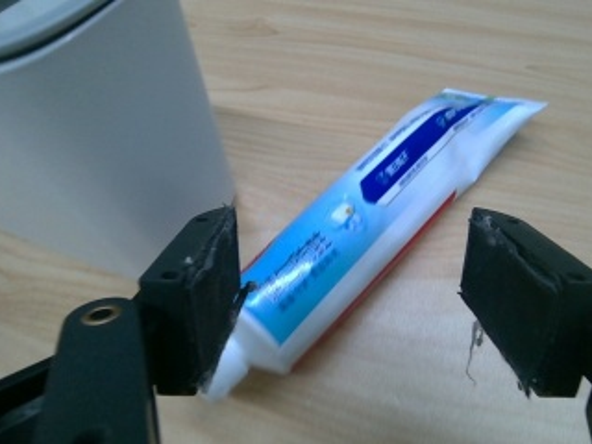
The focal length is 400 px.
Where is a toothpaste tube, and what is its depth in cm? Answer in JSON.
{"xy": [372, 208], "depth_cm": 15.8}
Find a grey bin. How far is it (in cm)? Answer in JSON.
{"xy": [67, 130], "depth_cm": 10.5}
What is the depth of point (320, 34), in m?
0.290
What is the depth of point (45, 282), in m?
0.185
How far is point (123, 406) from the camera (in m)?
0.050
